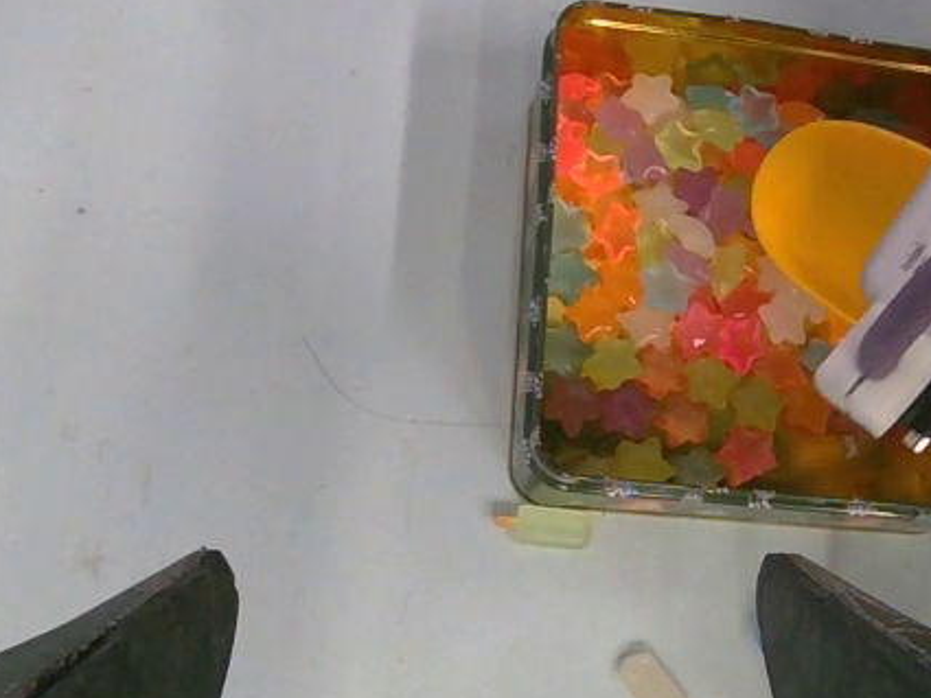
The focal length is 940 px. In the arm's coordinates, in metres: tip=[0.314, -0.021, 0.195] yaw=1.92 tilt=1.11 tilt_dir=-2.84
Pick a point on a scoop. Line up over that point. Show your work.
Scoop: pixel (840, 173)
Where the gripper would land: (433, 636)
Offset right in the image ≈ 0.131 m
Offset up in the image ≈ 0.151 m
Image right, in the arm's axes = (cos(yaw), sin(yaw)) = (cos(1.92), sin(1.92)) = (-0.342, 0.940)
Image up, in the arm's axes = (-sin(yaw), cos(yaw)) = (-0.940, -0.342)
Move = offset right · image right + offset up · image up = 0.131 · (-0.342, 0.940) + 0.151 · (-0.940, -0.342) = (-0.187, 0.071) m
Target = tip + move = (0.314, -0.021) + (-0.187, 0.071) = (0.127, 0.050) m
Length of the move = √((-0.187)² + 0.071²) = 0.200 m
Already lined up (within 0.02 m)? 0.200 ≥ 0.02, so no
